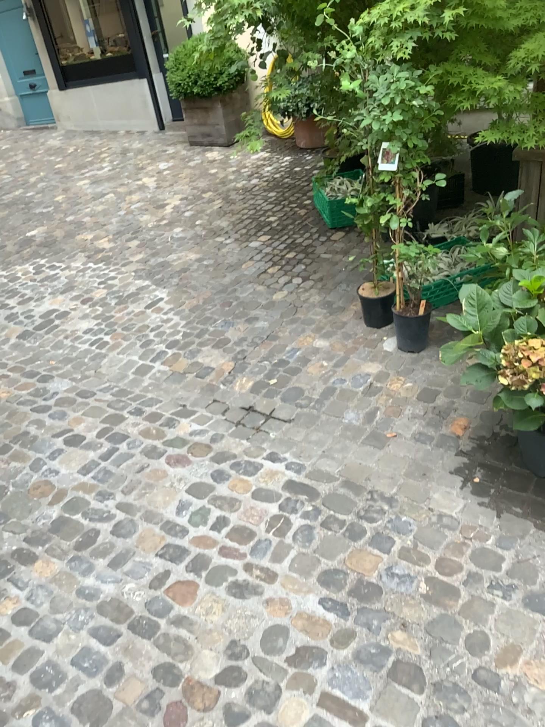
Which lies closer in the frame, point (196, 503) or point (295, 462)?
point (196, 503)

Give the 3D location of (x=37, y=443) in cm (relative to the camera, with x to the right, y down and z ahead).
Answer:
(-104, 39, 271)

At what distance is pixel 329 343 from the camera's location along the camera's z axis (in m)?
3.13

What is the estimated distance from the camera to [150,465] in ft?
8.06

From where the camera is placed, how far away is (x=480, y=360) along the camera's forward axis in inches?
78.0

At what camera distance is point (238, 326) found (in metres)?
3.41

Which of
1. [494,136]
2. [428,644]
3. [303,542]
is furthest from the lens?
[494,136]

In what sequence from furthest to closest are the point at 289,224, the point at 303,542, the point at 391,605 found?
the point at 289,224 → the point at 303,542 → the point at 391,605

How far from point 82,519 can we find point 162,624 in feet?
1.97

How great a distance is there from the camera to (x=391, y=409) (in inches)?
103

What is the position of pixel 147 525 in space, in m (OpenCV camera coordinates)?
(-0.44, 0.61, 2.17)

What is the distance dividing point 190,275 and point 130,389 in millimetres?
1318

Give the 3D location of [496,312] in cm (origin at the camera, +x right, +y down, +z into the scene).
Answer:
(71, -14, 192)

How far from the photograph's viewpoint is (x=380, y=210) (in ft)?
9.69

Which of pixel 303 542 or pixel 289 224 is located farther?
pixel 289 224

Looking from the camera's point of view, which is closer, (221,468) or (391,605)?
(391,605)

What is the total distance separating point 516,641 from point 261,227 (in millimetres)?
3630

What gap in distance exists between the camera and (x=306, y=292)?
144 inches

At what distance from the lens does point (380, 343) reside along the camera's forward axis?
120 inches

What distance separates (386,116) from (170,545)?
1.83 m

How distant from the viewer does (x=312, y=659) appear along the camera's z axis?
65.0 inches

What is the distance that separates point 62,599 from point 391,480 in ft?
3.92

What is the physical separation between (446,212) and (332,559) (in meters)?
3.10
